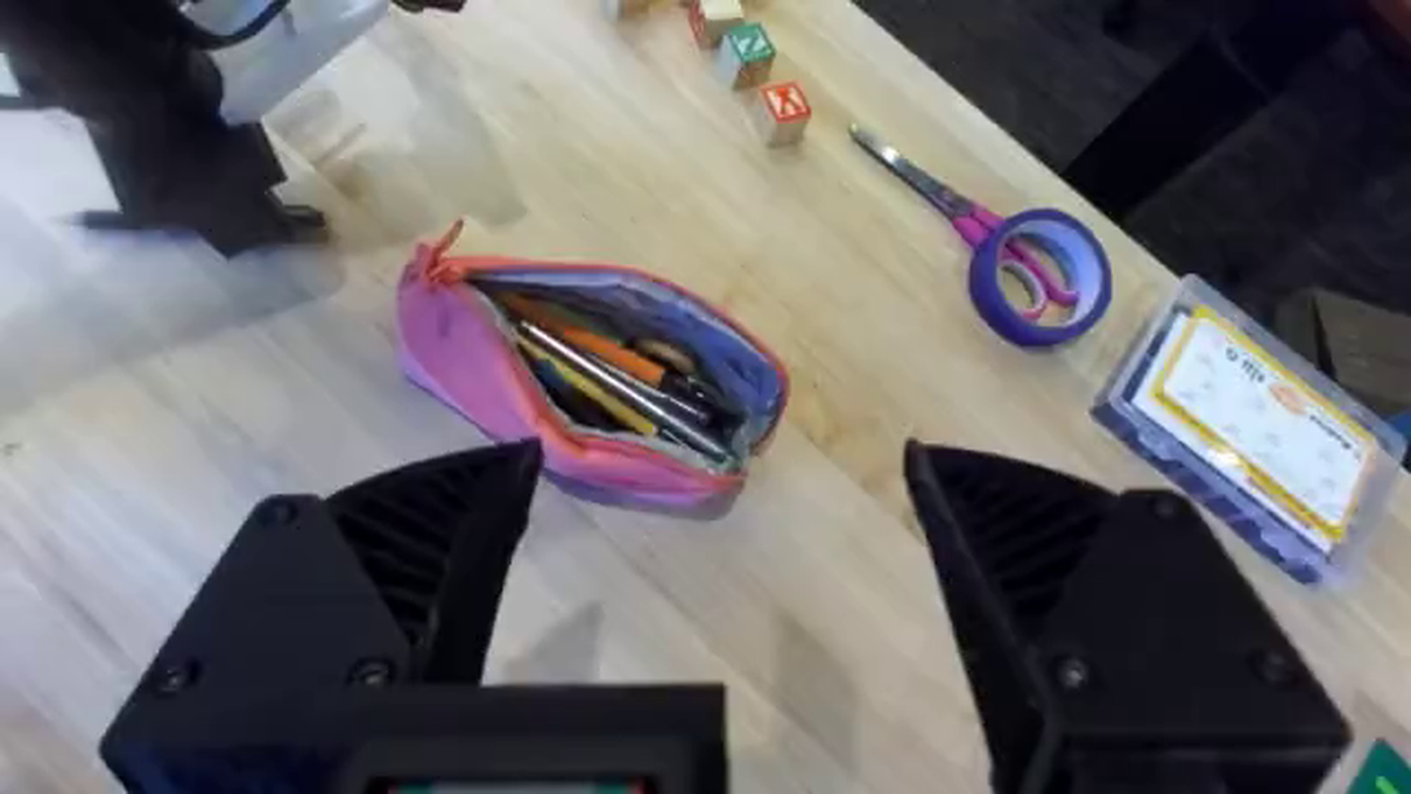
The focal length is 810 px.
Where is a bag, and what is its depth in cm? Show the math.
Location: (625, 466)
Opposite edges: (408, 263), (748, 459)
Size in pixels = √((748 - 408)² + (459 - 263)²) = 392 px
True size ≈ 21.2 cm
Distance from the camera = focal length · true size / size in pixels = 810 · 21.2 / 392 = 43.8 cm
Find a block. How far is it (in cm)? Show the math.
Location: (746, 51)
Opposite edges: (717, 55), (774, 55)
Size in pixels = 774 - 717 = 57 px
True size ≈ 4.2 cm
Distance from the camera = focal length · true size / size in pixels = 810 · 4.2 / 57 = 59.7 cm
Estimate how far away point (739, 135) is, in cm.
58.9
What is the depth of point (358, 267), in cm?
49.7
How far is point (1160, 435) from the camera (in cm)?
53.8
